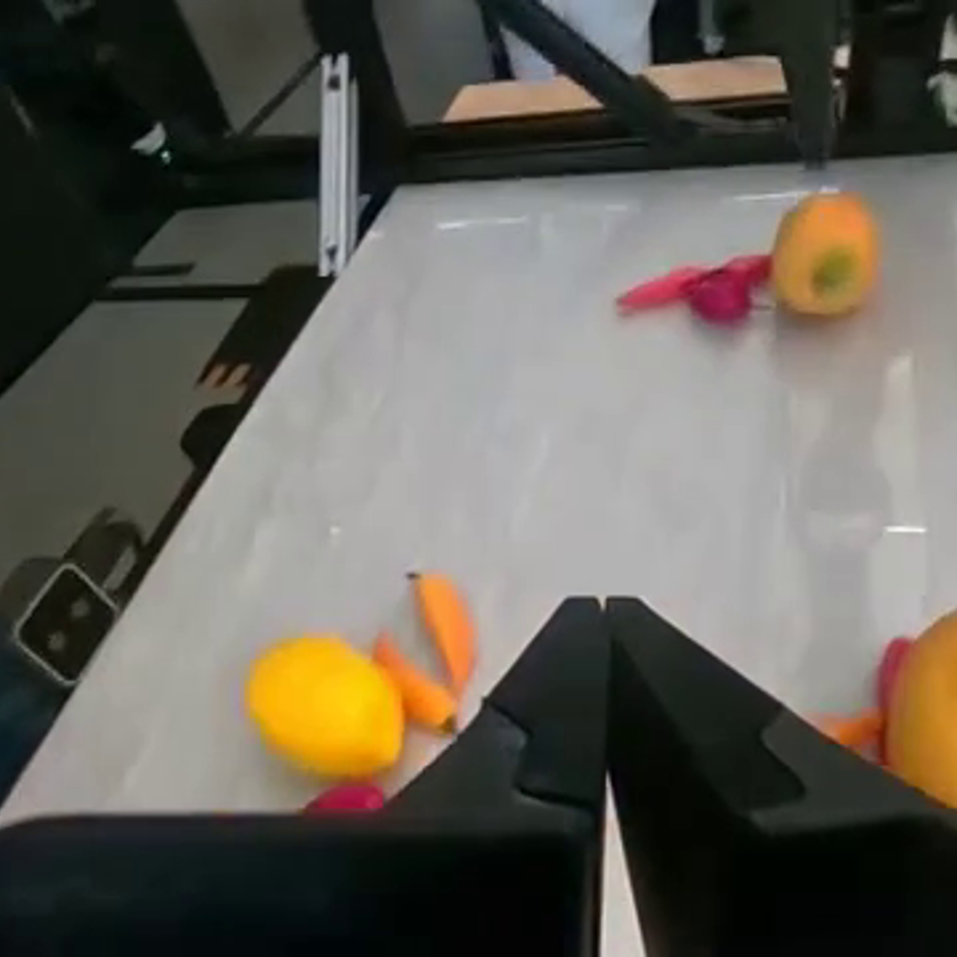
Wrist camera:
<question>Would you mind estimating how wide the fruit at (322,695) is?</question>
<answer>6.0cm</answer>
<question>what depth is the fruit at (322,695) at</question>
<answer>30.9cm</answer>
